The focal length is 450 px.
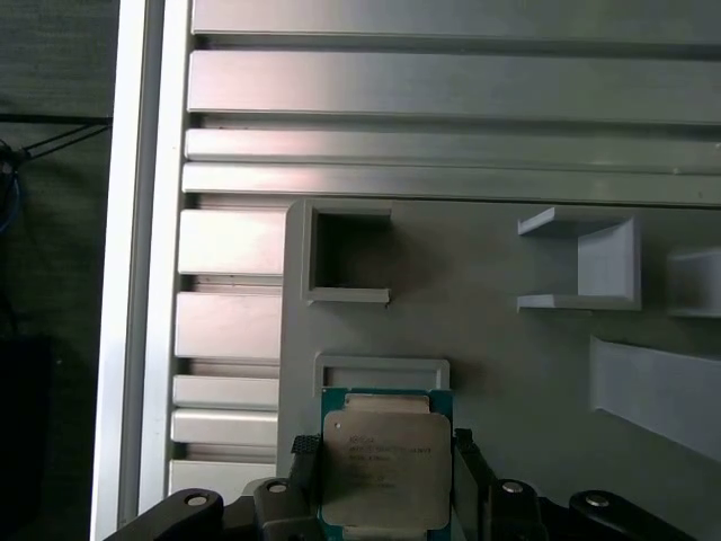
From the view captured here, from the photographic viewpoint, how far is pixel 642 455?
19.9cm

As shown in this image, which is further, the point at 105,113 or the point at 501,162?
the point at 105,113

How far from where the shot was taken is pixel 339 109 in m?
0.217

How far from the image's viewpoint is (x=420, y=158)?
0.709ft

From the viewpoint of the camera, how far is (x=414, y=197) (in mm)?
215

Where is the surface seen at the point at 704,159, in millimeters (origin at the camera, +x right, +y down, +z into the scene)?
(166, -56, 212)

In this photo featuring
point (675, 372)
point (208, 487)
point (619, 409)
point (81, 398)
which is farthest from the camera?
point (81, 398)

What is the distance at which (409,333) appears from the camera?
20.3cm

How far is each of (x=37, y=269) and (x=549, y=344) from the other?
1258 millimetres

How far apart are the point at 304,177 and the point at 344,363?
9.1 cm

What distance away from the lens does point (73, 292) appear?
1.090 metres

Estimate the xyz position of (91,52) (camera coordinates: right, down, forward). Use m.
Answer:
(-0.677, -0.566, 1.124)

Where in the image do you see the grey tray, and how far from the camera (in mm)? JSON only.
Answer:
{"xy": [495, 373], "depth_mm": 202}

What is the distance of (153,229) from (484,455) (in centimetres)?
18.8

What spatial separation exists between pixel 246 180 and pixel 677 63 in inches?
8.54

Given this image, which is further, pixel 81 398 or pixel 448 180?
pixel 81 398

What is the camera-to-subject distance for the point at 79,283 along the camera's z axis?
3.579 ft

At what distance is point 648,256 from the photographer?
20.4 centimetres
